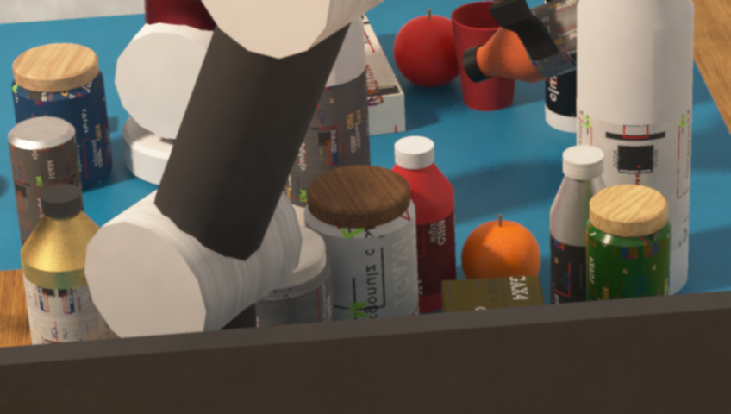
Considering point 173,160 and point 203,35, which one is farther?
point 203,35

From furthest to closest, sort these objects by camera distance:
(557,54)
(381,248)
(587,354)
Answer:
(557,54), (381,248), (587,354)

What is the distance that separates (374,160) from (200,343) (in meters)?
0.72

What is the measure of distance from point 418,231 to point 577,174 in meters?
0.15

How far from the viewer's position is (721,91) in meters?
3.77

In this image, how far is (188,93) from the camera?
198.7 centimetres

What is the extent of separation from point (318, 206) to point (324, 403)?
0.36 m

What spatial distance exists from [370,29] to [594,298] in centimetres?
61.1

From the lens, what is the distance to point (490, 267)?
180.7cm

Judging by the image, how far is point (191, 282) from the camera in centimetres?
145.7

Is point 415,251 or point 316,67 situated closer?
point 316,67

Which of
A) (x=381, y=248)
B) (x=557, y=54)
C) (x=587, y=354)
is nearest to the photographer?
(x=587, y=354)

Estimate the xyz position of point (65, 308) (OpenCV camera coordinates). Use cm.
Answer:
(-22.0, 7.4, 170.6)

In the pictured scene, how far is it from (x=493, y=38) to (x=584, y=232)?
289 mm

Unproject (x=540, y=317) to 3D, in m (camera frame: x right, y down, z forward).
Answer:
(0.102, 0.065, 1.364)

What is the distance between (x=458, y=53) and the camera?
2123 mm

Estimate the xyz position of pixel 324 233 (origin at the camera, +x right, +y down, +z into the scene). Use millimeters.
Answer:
(-30, 19, 1718)

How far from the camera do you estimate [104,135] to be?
2027 millimetres

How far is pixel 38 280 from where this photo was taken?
1701mm

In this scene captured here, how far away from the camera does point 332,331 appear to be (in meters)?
1.36

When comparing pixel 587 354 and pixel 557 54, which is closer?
pixel 587 354

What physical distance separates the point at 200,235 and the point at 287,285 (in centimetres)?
20.5

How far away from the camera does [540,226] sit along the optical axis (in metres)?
1.94
